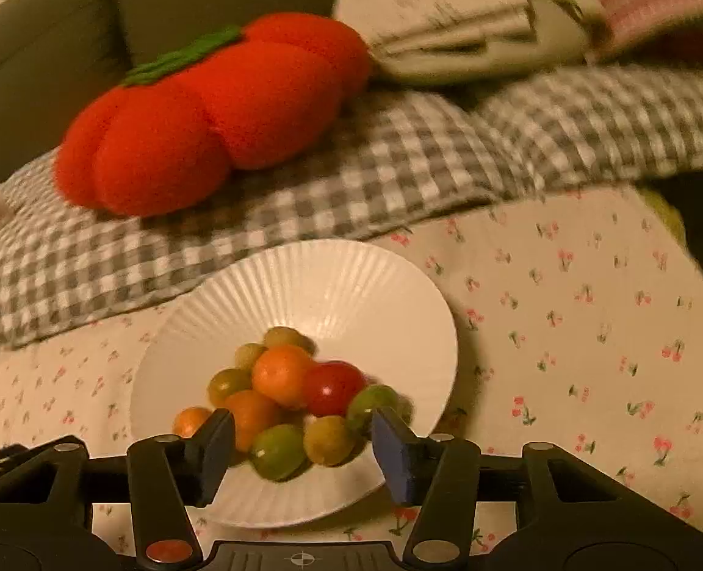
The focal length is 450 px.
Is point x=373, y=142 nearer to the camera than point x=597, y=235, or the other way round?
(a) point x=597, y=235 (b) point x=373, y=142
a
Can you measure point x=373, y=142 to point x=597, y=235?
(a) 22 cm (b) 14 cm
a
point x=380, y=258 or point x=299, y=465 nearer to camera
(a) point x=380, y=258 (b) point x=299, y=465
b
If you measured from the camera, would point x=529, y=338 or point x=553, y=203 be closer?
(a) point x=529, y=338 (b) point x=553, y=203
a
